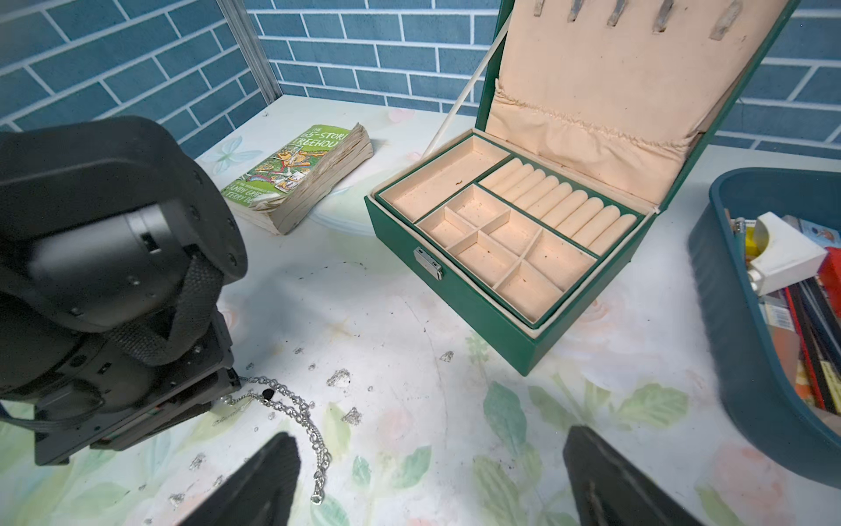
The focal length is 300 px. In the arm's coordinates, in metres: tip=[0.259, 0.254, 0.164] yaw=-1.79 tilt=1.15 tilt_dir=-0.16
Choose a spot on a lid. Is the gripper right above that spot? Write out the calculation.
Lid: at (609, 97)
Spot straight below the gripper: (453, 493)
Gap right in the image ~ 0.173 m
Gap up in the image ~ 0.287 m
Image right, in the arm's axes = (cos(yaw), sin(yaw)) = (cos(-1.79), sin(-1.79)) = (-0.217, -0.976)
Image up, in the arm's axes = (-sin(yaw), cos(yaw)) = (0.976, -0.217)
Move = gap right * image right + gap up * image up = 0.173 * (-0.217, -0.976) + 0.287 * (0.976, -0.217) = (0.243, -0.231) m
New position = tip + move = (0.259, 0.254) + (0.243, -0.231) = (0.502, 0.023) m
Distance to move = sqrt(0.243**2 + (-0.231)**2) = 0.335 m
Lined up (within 0.02 m)? 0.335 >= 0.02, so no
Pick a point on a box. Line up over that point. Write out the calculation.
Box: at (521, 214)
Spot straight below the gripper: (453, 493)
Gap right in the image ~ 0.081 m
Gap up in the image ~ 0.207 m
Image right, in the arm's axes = (cos(yaw), sin(yaw)) = (cos(-1.79), sin(-1.79)) = (-0.217, -0.976)
Image up, in the arm's axes = (-sin(yaw), cos(yaw)) = (0.976, -0.217)
Move = gap right * image right + gap up * image up = 0.081 * (-0.217, -0.976) + 0.207 * (0.976, -0.217) = (0.184, -0.124) m
New position = tip + move = (0.259, 0.254) + (0.184, -0.124) = (0.443, 0.130) m
Distance to move = sqrt(0.184**2 + (-0.124)**2) = 0.222 m
Lined up before the move (within 0.02 m)? 0.222 >= 0.02, so no
